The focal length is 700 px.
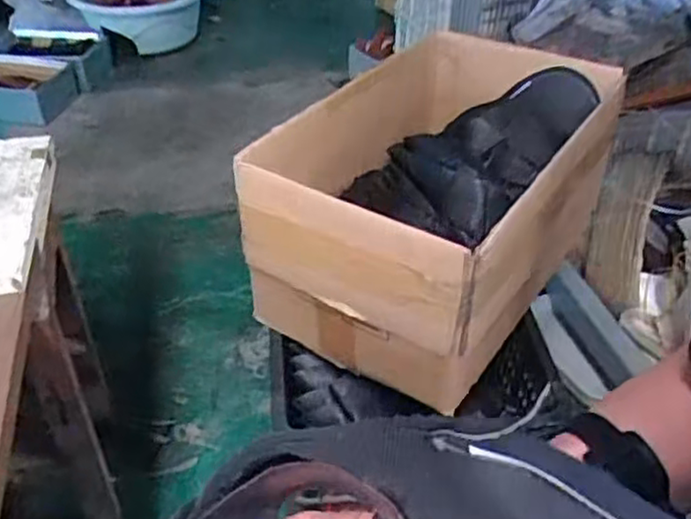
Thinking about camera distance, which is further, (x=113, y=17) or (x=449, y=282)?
(x=113, y=17)

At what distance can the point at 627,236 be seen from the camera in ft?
4.062

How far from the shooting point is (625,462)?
0.382 meters

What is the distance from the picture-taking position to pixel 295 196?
2.467 feet

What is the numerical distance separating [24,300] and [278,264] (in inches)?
11.07

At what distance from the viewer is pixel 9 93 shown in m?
2.088

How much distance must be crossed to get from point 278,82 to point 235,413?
5.249ft

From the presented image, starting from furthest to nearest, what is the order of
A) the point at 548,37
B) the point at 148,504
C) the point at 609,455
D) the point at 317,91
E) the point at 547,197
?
1. the point at 317,91
2. the point at 548,37
3. the point at 148,504
4. the point at 547,197
5. the point at 609,455

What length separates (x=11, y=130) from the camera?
2.175 m

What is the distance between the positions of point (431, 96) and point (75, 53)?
173.4 cm

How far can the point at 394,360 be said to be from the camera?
804 millimetres

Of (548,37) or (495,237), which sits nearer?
(495,237)

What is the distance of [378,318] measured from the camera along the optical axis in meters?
0.779

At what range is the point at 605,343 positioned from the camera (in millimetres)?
1371

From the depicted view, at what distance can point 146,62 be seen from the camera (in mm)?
2627

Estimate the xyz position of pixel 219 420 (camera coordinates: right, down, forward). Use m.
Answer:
(-0.209, 0.265, 1.155)

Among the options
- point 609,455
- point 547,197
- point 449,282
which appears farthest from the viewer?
point 547,197

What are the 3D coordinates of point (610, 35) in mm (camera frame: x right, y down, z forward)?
(626, -528, 1639)

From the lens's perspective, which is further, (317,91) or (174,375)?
(317,91)

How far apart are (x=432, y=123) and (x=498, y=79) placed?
0.123 meters

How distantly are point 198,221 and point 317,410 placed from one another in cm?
91.8

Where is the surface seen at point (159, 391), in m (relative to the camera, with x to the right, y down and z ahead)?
(-0.328, 0.232, 1.233)

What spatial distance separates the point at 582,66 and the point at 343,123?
0.364 metres
